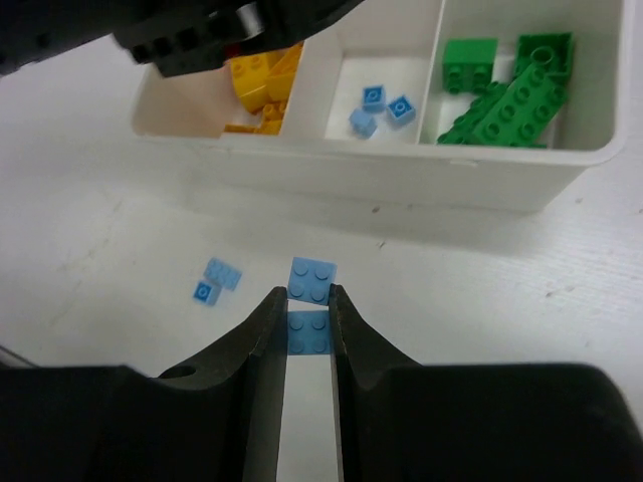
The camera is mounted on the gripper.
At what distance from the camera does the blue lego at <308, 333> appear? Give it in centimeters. 14.2 centimeters.
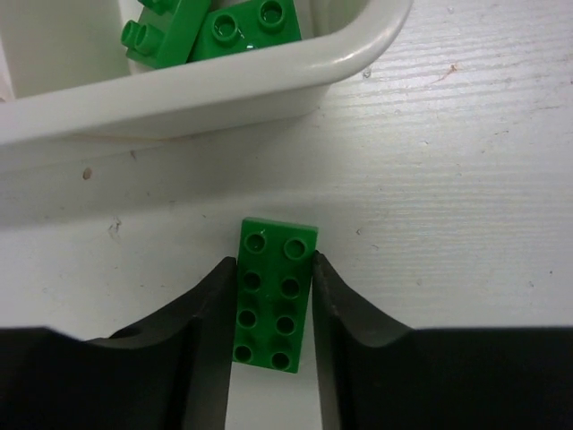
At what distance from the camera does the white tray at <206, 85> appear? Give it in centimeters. 5.3 centimeters.
